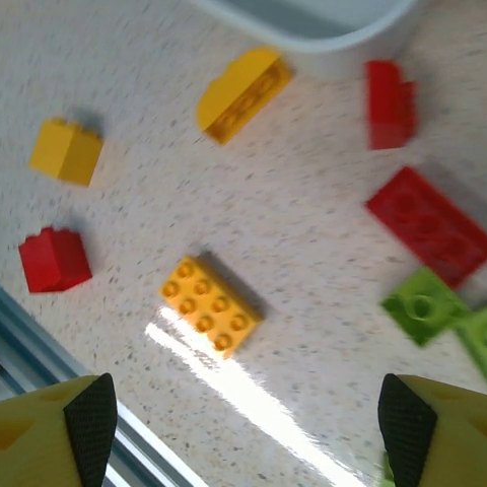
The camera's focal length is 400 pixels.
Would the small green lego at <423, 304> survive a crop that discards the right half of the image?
no
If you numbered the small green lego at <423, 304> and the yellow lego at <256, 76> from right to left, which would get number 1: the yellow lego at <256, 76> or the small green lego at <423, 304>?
the small green lego
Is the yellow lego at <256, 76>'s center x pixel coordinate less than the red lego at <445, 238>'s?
yes
